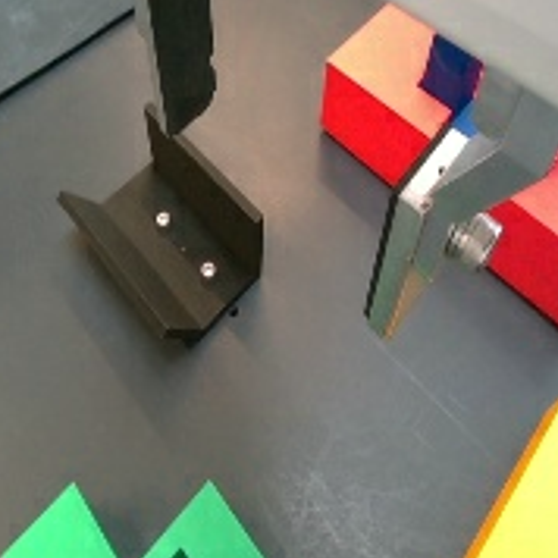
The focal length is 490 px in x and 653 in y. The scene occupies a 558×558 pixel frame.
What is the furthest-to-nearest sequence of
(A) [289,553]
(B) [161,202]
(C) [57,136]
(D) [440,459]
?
(C) [57,136] → (B) [161,202] → (D) [440,459] → (A) [289,553]

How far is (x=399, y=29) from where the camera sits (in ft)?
1.341

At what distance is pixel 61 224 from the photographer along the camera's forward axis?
0.372 meters

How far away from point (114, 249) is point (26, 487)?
0.409 feet

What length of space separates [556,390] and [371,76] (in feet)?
0.691

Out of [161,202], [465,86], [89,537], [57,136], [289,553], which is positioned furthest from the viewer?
[57,136]

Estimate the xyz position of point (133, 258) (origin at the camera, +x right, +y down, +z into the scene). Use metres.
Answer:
(-0.102, -0.011, 0.337)

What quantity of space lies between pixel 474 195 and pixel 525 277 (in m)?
0.275

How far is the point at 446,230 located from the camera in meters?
0.117

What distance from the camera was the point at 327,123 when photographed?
420 millimetres

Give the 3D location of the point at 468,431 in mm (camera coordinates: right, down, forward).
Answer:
(120, 72, 314)

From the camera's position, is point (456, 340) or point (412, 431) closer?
point (412, 431)

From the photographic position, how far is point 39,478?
0.935 feet

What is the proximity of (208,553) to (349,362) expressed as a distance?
0.136 meters

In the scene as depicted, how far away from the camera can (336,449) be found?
0.996 ft

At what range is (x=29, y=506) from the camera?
0.909ft

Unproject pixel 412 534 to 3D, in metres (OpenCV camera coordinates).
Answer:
(0.077, 0.111, 0.283)

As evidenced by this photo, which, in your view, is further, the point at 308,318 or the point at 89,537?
the point at 308,318

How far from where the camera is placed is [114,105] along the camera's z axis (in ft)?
1.427

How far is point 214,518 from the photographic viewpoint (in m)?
0.252

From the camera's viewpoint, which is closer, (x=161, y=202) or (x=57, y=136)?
(x=161, y=202)

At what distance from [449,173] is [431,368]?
0.238 metres

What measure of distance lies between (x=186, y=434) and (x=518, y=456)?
207mm
